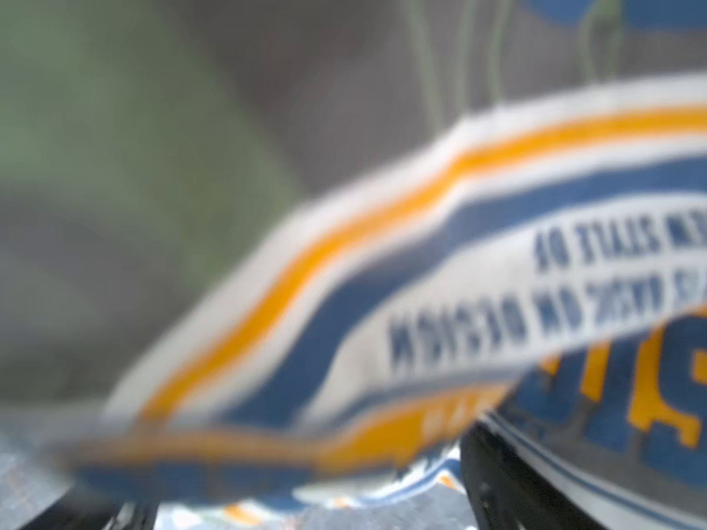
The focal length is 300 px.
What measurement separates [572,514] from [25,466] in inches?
6.08

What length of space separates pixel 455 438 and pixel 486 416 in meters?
0.01

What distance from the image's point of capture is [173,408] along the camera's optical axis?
0.303 ft

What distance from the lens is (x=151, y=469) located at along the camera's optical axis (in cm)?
8.1

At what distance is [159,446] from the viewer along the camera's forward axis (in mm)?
82

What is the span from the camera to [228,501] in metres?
0.10

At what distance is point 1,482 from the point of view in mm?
85

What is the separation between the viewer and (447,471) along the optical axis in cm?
12.6

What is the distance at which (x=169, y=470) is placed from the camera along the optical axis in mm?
87

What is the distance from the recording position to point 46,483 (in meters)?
0.09

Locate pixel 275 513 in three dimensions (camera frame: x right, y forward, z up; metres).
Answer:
(-0.030, 0.108, -0.087)

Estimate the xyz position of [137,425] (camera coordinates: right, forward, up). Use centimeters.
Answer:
(-7.1, 8.9, -4.9)

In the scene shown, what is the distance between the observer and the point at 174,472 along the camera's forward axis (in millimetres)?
88

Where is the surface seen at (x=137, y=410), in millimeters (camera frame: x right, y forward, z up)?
(-71, 90, -45)
